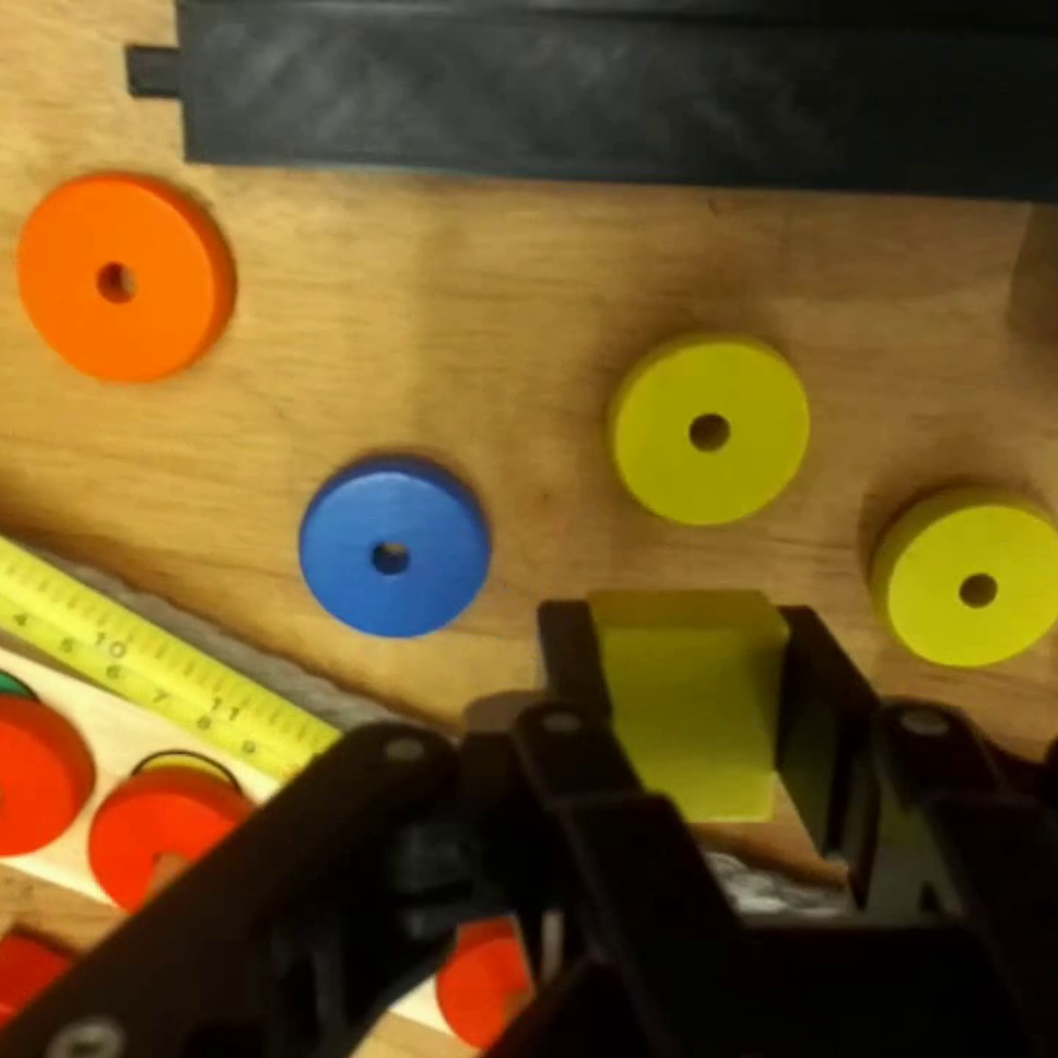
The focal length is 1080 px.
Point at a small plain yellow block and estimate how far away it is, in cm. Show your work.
Pixel: (707, 431)
Edge pixels: (610, 431), (808, 431)
Span in the image = 808 - 610 = 198 px
Physical span ≈ 3.7 cm
Depth = focal length * physical span / span in the image = 1080 * 3.7 / 198 = 20.2 cm
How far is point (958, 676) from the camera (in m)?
0.231
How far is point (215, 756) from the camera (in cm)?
23.1
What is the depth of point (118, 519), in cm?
22.3
